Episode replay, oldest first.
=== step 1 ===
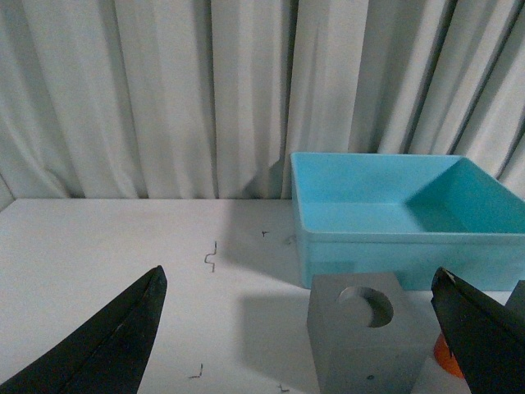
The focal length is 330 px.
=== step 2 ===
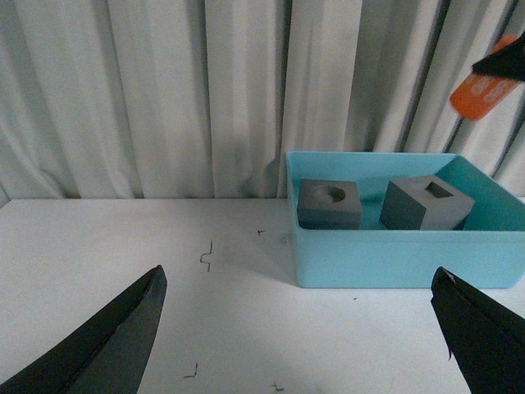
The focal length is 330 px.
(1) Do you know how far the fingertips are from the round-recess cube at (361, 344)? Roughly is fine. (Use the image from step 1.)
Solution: 0.20 m.
